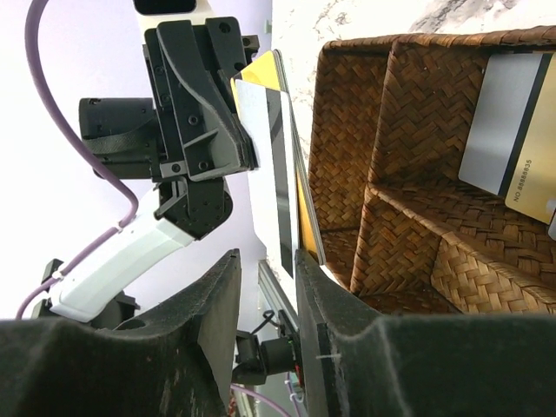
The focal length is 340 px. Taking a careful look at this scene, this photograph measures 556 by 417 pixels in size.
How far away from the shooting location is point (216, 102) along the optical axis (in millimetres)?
183

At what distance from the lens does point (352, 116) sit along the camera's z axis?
330 millimetres

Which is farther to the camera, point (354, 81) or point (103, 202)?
point (103, 202)

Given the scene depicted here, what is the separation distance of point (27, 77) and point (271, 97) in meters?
0.716

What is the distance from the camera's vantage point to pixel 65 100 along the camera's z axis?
2.157 feet

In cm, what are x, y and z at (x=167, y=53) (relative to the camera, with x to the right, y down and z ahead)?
(-6.8, -9.5, 20.3)

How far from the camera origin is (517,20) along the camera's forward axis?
0.683 feet

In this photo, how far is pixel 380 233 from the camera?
10.13 inches

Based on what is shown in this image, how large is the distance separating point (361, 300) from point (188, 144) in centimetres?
17.7

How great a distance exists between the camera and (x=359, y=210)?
0.375m

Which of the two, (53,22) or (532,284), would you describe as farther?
(53,22)

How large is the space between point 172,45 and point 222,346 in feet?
0.603

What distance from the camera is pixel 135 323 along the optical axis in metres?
0.070

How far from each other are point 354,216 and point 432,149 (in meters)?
0.146

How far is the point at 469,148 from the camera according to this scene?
0.794 ft

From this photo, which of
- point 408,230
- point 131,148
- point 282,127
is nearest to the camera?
point 282,127

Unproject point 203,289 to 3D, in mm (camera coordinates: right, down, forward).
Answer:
(-22, 22, 96)
